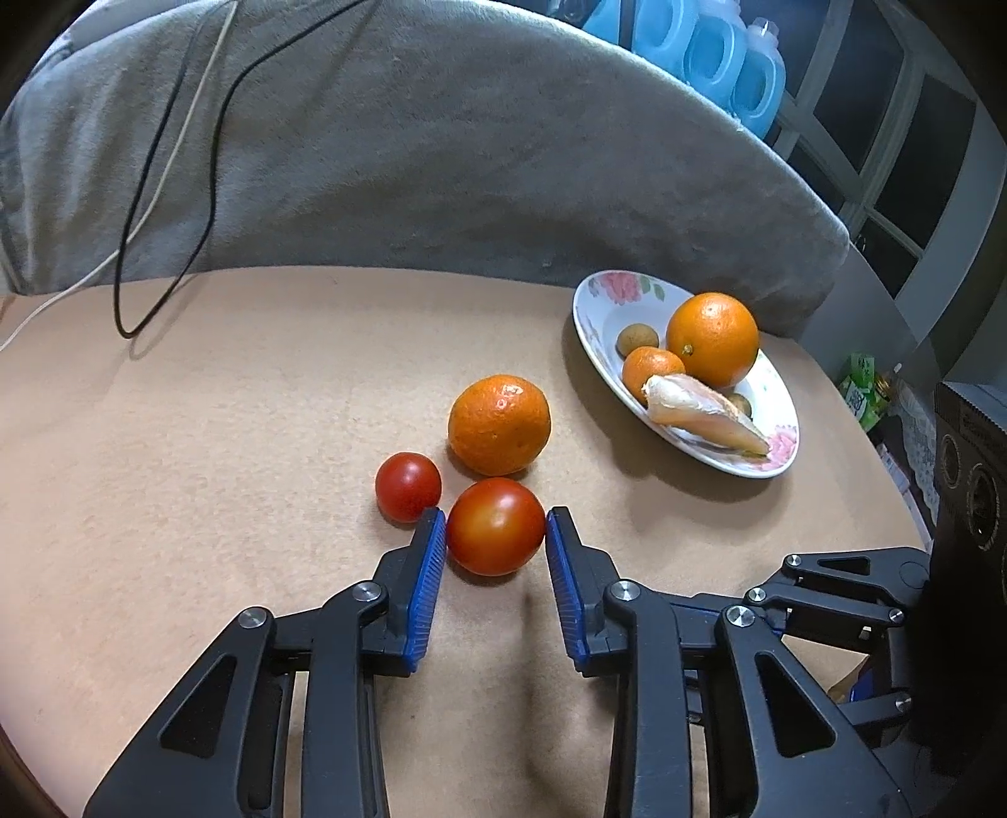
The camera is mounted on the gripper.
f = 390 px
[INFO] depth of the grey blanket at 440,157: 18.8 centimeters
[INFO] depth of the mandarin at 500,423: 14.0 centimeters
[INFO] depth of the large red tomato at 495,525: 11.6 centimeters
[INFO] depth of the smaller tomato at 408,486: 12.6 centimeters
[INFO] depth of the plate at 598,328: 22.7 centimeters
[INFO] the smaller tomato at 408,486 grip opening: 2.3 centimeters
